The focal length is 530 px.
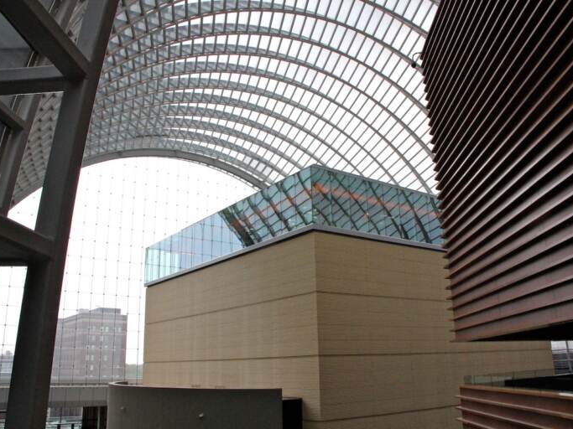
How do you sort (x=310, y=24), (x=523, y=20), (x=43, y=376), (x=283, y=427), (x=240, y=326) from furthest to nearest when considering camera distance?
(x=310, y=24) > (x=240, y=326) > (x=283, y=427) > (x=523, y=20) > (x=43, y=376)

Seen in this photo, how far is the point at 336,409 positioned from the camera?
16.5m

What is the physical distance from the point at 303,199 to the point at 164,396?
8135 mm

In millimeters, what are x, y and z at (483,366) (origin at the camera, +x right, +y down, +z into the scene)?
(8231, 6357, 22234)

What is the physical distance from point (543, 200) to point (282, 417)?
427 inches

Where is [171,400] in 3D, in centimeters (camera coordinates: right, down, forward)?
(-379, 612, 1749)

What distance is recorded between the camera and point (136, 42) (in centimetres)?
3236

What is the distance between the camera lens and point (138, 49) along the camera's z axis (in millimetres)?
32980

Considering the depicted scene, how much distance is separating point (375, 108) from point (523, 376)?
126 feet

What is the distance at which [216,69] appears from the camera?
139 feet

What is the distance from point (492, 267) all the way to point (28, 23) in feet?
28.3

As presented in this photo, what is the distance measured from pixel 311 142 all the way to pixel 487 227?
4715 centimetres

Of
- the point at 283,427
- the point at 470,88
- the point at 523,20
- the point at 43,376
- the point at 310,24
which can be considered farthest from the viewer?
the point at 310,24

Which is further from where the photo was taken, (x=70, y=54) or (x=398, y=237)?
(x=398, y=237)

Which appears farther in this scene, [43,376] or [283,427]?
[283,427]

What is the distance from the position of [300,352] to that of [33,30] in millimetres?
13906

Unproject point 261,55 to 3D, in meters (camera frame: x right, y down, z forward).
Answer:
(-1.95, -12.31, 41.15)

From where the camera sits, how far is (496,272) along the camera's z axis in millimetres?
9787

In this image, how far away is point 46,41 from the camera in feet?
16.3

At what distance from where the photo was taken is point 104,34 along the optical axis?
5.88 meters

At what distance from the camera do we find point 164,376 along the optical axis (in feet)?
83.8

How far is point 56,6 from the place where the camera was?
32.3 feet

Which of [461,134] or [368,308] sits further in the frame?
[368,308]
